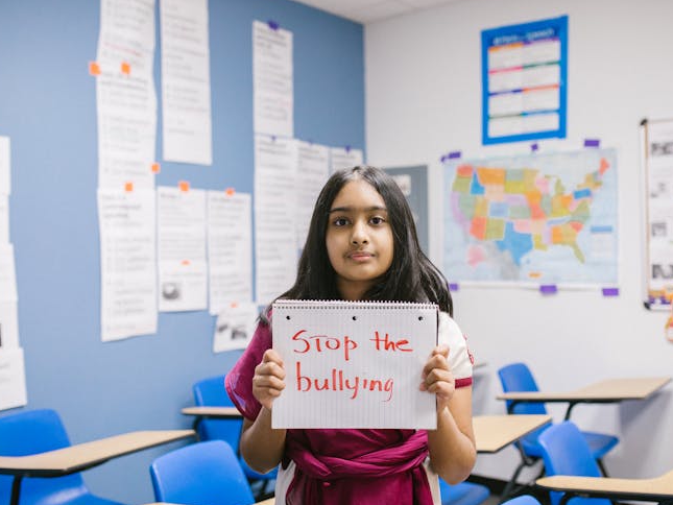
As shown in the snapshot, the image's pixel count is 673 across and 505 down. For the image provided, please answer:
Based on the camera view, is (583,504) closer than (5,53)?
Yes

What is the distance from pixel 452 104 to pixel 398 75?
475 mm

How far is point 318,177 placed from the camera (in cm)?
425

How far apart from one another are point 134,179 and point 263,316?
2209 mm

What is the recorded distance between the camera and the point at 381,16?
14.7ft

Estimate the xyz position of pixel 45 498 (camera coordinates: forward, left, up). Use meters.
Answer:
(2.66, 1.12, -0.95)

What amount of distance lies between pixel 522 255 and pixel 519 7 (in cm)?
142

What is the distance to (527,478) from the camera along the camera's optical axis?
3903 mm

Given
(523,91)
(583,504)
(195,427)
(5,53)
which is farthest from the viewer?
(523,91)

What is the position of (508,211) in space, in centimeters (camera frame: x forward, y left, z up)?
(396, -100, 24)

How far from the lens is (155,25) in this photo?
11.0 ft

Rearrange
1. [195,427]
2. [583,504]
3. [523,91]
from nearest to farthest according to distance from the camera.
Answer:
1. [583,504]
2. [195,427]
3. [523,91]

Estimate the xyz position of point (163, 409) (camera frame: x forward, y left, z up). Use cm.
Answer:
(335, 84, -77)

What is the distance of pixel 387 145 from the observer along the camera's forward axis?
4538 mm

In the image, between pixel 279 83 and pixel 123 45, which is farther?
pixel 279 83

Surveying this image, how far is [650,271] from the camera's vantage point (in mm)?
3479

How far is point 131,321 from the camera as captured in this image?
319cm

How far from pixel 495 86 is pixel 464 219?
2.65ft

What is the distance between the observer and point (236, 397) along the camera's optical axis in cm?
120

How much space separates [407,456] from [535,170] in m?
3.03

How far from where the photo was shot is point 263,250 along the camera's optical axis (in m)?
3.89

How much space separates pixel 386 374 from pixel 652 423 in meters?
2.93

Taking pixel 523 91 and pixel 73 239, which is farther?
pixel 523 91
